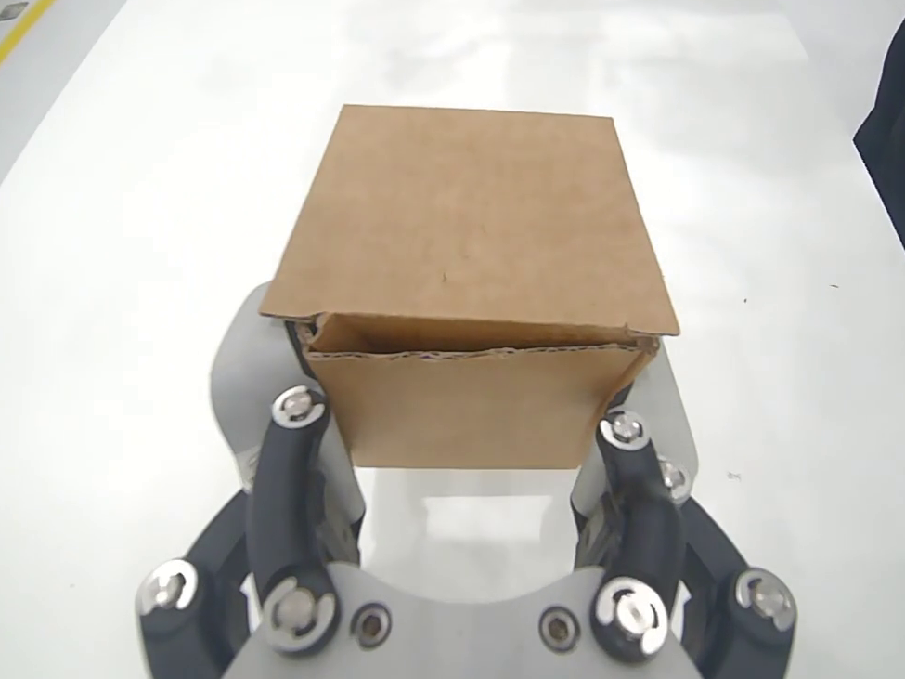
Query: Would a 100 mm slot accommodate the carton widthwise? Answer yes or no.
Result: Yes.
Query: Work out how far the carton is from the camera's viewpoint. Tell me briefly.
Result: The distance from the camera to the carton is 100 mm.
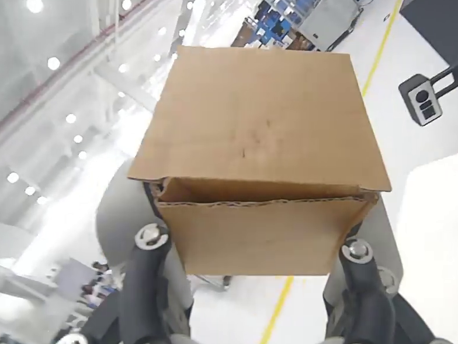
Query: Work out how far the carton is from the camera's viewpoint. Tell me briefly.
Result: The distance from the camera to the carton is 94 mm.
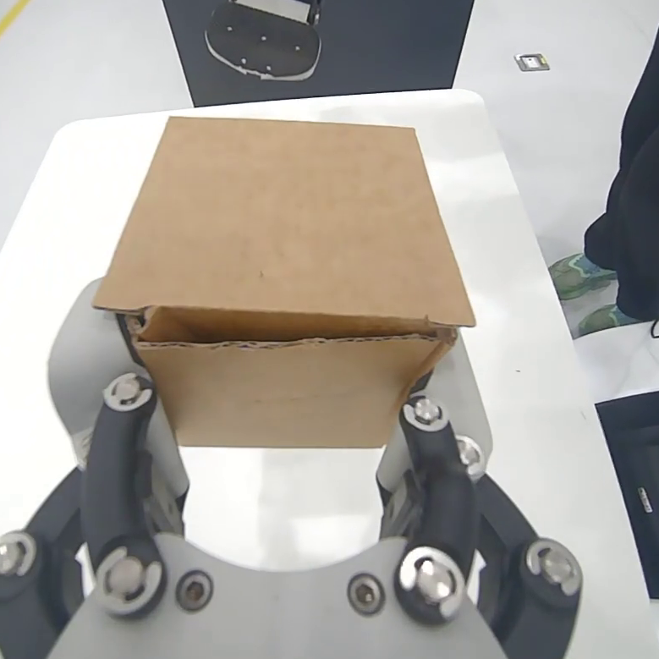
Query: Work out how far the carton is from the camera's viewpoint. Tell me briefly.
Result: The distance from the camera to the carton is 100 mm.
